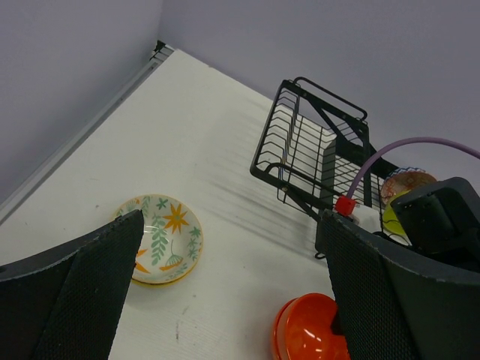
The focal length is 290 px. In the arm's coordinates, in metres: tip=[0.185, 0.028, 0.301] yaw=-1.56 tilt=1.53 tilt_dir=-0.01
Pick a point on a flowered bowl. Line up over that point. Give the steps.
Flowered bowl: pixel (169, 253)
Where the gripper would land: (147, 341)
Offset right in the image ≈ 0.005 m
Offset up in the image ≈ 0.107 m
Image right, in the arm's axes = (cos(yaw), sin(yaw)) = (cos(-1.56), sin(-1.56)) = (0.011, -1.000)
Image up, in the arm's axes = (-sin(yaw), cos(yaw)) = (1.000, 0.011)
Move = offset right * image right + offset up * image up = 0.005 * (0.011, -1.000) + 0.107 * (1.000, 0.011) = (0.107, -0.004) m
New position = tip + move = (0.185, 0.028) + (0.107, -0.004) = (0.292, 0.024) m
Length of the move = sqrt(0.107^2 + (-0.004)^2) = 0.107 m
Lined up to begin with (within 0.02 m)? 0.107 >= 0.02, so no
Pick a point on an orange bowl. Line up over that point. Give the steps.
Orange bowl: pixel (305, 337)
Where the gripper would land: (147, 341)
Offset right in the image ≈ 0.207 m
Offset up in the image ≈ 0.012 m
Image right, in the arm's axes = (cos(yaw), sin(yaw)) = (cos(-1.56), sin(-1.56)) = (0.011, -1.000)
Image up, in the arm's axes = (-sin(yaw), cos(yaw)) = (1.000, 0.011)
Move = offset right * image right + offset up * image up = 0.207 * (0.011, -1.000) + 0.012 * (1.000, 0.011) = (0.014, -0.207) m
New position = tip + move = (0.185, 0.028) + (0.014, -0.207) = (0.199, -0.179) m
Length of the move = sqrt(0.014^2 + (-0.207)^2) = 0.207 m
Lined up to begin with (within 0.02 m)? 0.207 >= 0.02, so no
